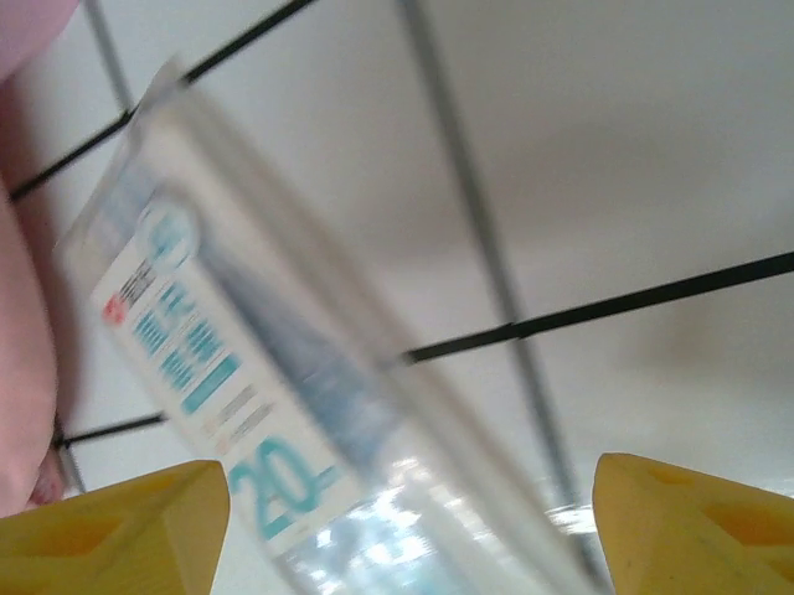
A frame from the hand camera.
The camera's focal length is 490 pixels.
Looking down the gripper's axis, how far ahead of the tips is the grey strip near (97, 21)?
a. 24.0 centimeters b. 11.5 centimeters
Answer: b
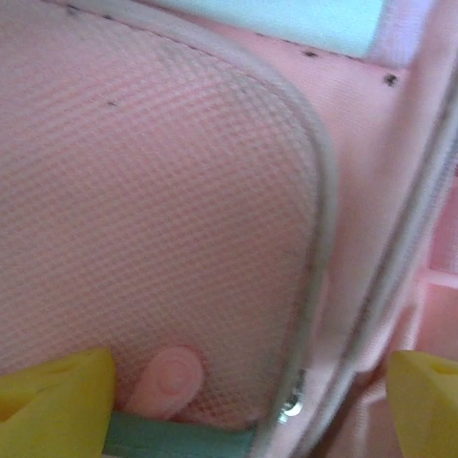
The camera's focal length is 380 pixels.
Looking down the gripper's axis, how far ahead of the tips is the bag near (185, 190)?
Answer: 1.5 centimeters
